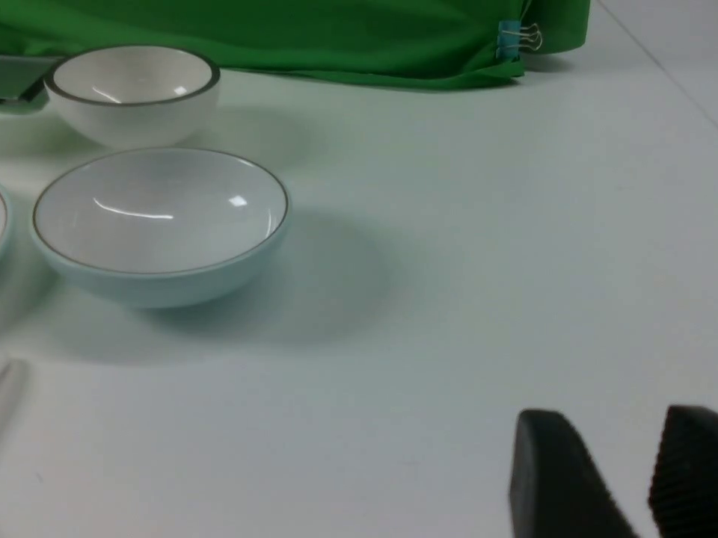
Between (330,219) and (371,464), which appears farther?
(330,219)

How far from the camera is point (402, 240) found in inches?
16.40

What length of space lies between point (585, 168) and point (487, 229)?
5.02 inches

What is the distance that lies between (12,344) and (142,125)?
0.169 m

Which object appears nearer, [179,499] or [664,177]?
[179,499]

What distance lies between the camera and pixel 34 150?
0.482 meters

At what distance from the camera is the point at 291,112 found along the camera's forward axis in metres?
0.564

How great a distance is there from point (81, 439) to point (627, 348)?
10.29 inches

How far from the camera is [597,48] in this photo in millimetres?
745

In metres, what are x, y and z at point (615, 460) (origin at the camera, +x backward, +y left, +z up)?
(-0.287, -0.109, -0.082)

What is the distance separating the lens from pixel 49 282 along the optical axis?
0.364 metres

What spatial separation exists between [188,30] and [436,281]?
375 mm

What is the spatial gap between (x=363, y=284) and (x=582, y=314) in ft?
0.394

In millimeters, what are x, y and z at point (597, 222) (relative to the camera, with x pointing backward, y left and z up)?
(-446, -157, 31)

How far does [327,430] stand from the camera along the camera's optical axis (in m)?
0.292

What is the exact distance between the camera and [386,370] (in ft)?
1.059

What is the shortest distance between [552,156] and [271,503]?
366mm

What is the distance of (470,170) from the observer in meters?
0.497

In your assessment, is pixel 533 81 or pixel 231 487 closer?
pixel 231 487

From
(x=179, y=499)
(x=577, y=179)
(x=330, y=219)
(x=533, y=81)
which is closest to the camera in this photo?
(x=179, y=499)

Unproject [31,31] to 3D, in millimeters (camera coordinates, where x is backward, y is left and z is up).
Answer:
(-609, 288, 210)

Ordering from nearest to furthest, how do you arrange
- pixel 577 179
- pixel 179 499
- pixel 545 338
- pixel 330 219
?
pixel 179 499 → pixel 545 338 → pixel 330 219 → pixel 577 179

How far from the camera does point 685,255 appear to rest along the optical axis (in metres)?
0.419
